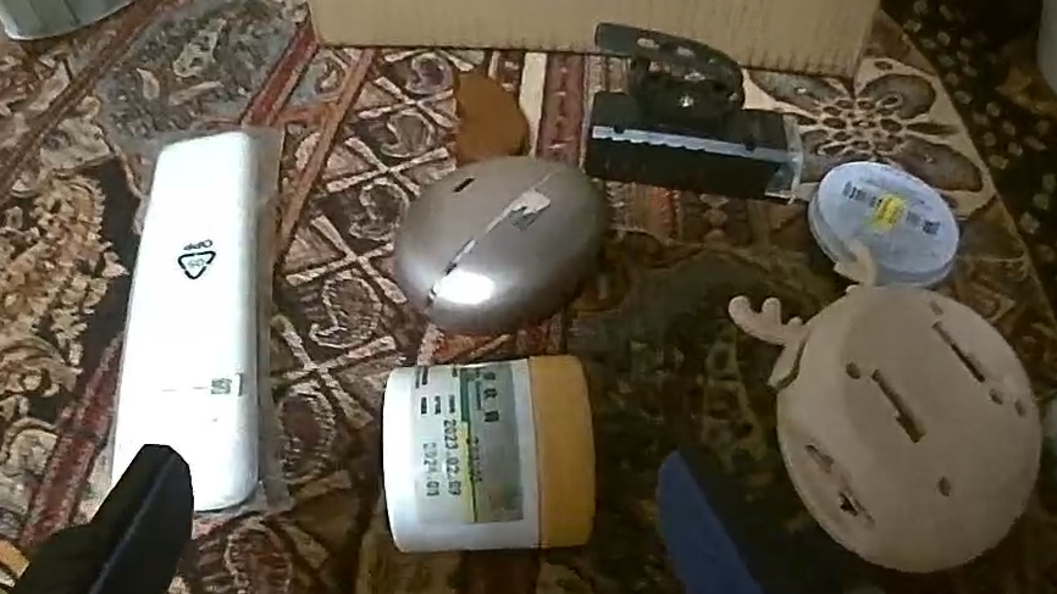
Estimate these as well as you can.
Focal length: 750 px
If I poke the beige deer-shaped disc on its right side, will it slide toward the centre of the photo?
yes
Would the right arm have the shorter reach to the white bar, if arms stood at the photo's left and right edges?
no
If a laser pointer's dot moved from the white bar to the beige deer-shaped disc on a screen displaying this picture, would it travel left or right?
right
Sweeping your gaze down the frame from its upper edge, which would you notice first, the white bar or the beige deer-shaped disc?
the white bar
